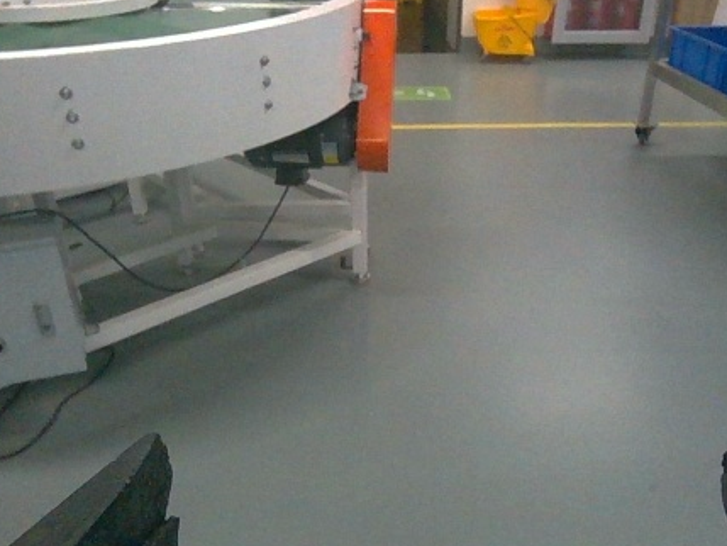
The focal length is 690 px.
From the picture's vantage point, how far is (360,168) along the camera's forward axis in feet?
5.926

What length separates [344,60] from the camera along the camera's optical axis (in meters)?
1.647

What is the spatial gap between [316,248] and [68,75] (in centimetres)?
91.8

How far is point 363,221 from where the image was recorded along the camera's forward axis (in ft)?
6.783

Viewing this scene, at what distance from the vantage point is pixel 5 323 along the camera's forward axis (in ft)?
4.571

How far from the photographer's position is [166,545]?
0.392ft

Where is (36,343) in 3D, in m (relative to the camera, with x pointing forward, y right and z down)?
(1.442, -0.672, 0.146)

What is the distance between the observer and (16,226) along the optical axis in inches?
54.97

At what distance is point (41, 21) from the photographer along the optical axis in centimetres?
163.3

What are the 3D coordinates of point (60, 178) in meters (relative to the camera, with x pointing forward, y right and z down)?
(1.238, -0.533, -0.166)

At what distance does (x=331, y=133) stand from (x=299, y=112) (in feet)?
0.847

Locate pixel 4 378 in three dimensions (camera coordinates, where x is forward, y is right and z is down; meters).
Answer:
(1.454, -0.745, 0.221)

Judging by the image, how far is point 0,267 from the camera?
1339mm

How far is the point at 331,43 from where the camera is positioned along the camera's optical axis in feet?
5.132
